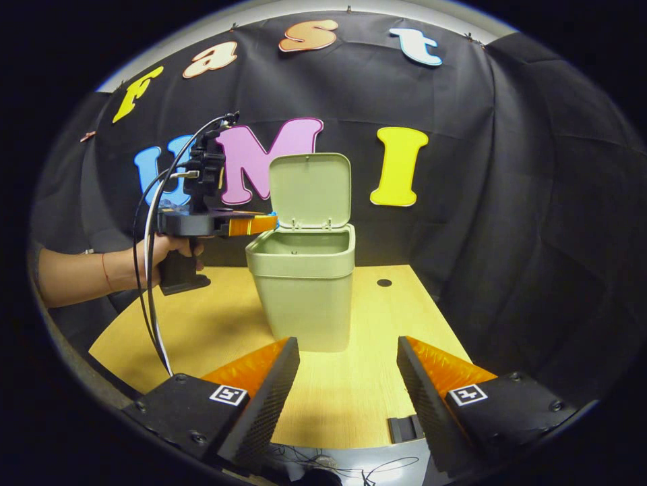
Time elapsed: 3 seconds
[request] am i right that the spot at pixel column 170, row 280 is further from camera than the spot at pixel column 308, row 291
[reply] No
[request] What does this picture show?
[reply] A hand holds a gripper device beside an open pale green bin on a wooden table, with colorful letters on a black cloth backdrop and another gripper's jaws in the foreground.
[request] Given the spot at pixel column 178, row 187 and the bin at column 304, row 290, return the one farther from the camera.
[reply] The spot at pixel column 178, row 187
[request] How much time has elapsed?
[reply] 3 seconds
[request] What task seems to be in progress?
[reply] Opening or closing a bin's lid
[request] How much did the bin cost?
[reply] Can't tell from the photo
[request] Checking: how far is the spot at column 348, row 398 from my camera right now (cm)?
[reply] About 29.7 cm
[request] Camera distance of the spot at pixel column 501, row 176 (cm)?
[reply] About 48.9 cm
